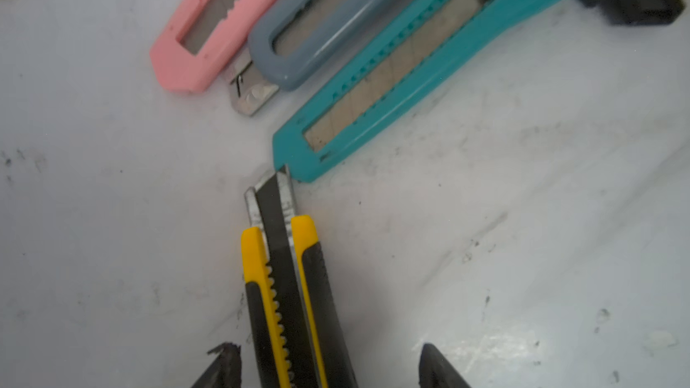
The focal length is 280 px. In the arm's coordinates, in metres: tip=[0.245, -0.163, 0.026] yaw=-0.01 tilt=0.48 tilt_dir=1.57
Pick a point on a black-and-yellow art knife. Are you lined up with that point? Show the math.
Black-and-yellow art knife: pixel (294, 327)
Spot straight below the gripper: (331, 359)
Offset right in the image ≈ -0.013 m
Offset up in the image ≈ 0.009 m
Image right, in the arm's axes = (cos(yaw), sin(yaw)) = (cos(-0.01), sin(-0.01)) = (1.000, -0.010)
Image up, in the arm's axes = (-sin(yaw), cos(yaw)) = (0.010, 1.000)
Move = offset right * image right + offset up * image up = -0.013 * (1.000, -0.010) + 0.009 * (0.010, 1.000) = (-0.013, 0.009) m
New position = tip + move = (0.245, -0.163) + (-0.013, 0.009) = (0.232, -0.154) m
Length of the move = sqrt((-0.013)^2 + 0.009^2) = 0.016 m
Lined up (within 0.02 m)? 0.016 < 0.02, so yes
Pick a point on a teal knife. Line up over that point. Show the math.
Teal knife: pixel (412, 73)
Spot straight below the gripper: (331, 359)
Offset right in the image ≈ 0.030 m
Offset up in the image ≈ 0.095 m
Image right, in the arm's axes = (cos(yaw), sin(yaw)) = (cos(-0.01), sin(-0.01)) = (1.000, -0.010)
Image up, in the arm's axes = (-sin(yaw), cos(yaw)) = (0.010, 1.000)
Move = offset right * image right + offset up * image up = 0.030 * (1.000, -0.010) + 0.095 * (0.010, 1.000) = (0.031, 0.095) m
New position = tip + move = (0.245, -0.163) + (0.031, 0.095) = (0.276, -0.068) m
Length of the move = sqrt(0.031^2 + 0.095^2) = 0.100 m
Lined up before moving (within 0.02 m)? 0.100 >= 0.02, so no
